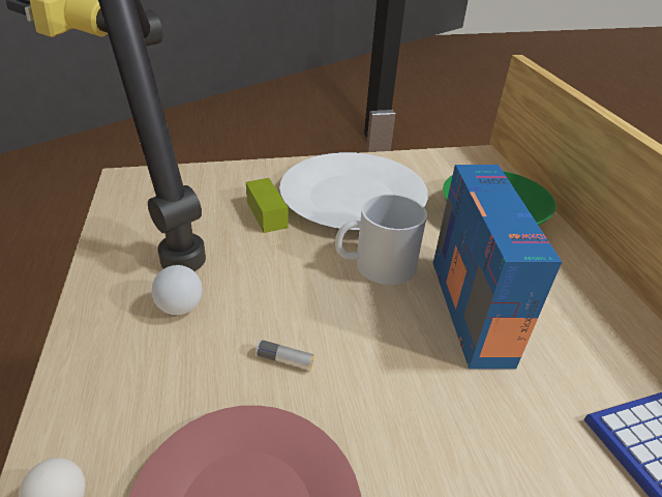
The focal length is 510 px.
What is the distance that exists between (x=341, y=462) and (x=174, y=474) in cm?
16.8

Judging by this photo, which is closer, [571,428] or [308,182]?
[571,428]

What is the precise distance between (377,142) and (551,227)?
1561mm

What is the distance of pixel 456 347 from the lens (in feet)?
2.176

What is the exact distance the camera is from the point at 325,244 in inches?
32.26

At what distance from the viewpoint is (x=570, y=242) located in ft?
2.807

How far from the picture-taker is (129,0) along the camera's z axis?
0.576 meters

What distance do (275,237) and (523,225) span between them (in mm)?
391

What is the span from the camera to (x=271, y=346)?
2.030 ft

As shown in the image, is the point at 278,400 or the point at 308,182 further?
the point at 308,182

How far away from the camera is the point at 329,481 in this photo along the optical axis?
500mm

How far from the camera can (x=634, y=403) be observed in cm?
59.5

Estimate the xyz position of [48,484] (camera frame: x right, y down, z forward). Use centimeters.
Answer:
(-25.2, 21.0, 43.3)

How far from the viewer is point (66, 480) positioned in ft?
1.452

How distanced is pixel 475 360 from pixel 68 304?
545mm

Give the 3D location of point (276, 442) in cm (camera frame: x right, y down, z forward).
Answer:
(-5.8, 20.4, 53.1)

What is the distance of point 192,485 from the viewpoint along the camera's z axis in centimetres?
49.4

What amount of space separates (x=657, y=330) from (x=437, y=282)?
28.6 cm

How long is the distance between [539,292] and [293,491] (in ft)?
1.077

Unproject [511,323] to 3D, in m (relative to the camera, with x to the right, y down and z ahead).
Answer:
(0.202, 0.084, 0.589)
